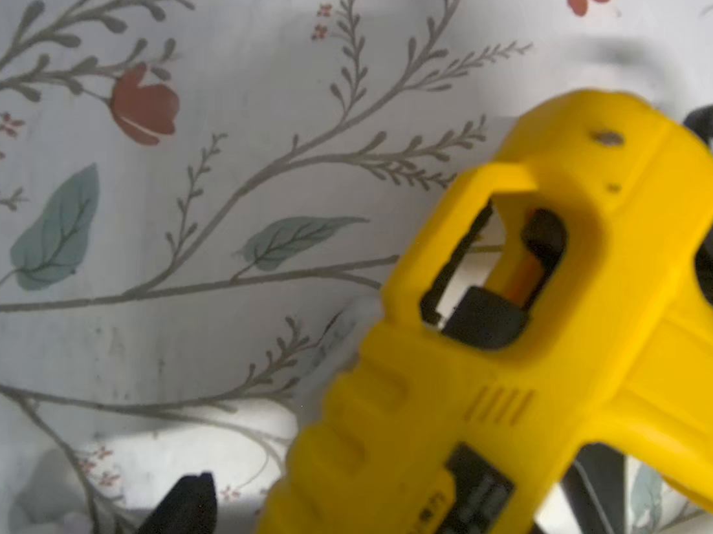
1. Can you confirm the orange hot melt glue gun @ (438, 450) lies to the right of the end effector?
Yes.
